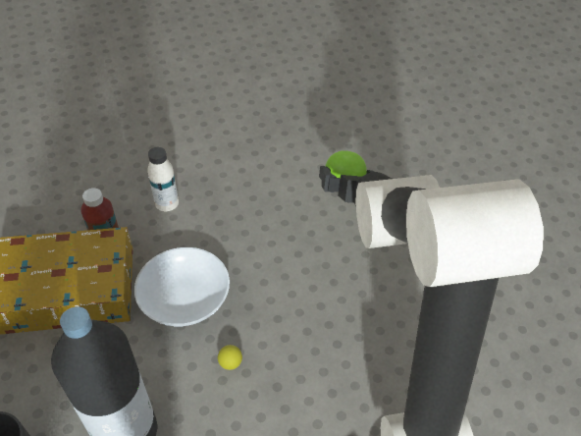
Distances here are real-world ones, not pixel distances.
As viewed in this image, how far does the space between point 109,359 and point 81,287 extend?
31.7 cm

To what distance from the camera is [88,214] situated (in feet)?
3.645

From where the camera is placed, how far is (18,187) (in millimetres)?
1257

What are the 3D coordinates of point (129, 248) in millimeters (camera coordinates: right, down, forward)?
(-272, 52, 1126)

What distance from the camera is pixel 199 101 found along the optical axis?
142.1 centimetres

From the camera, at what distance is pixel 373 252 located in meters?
1.170

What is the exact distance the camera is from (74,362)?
2.433 ft

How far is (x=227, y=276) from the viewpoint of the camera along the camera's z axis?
1091 mm

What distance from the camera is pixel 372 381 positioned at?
3.319 feet

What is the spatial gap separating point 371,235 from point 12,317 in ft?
1.888

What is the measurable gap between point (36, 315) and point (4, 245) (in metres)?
0.143

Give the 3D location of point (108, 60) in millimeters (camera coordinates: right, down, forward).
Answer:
(-408, -354, 1504)

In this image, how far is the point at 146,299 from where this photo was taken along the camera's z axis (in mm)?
1085

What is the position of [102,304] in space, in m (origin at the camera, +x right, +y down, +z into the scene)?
(-0.289, 0.134, 1.030)

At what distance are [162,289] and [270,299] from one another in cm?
18.1

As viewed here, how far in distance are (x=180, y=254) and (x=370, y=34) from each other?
2.576 ft

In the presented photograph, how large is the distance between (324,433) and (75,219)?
593 mm

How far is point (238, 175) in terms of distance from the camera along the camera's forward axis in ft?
4.219
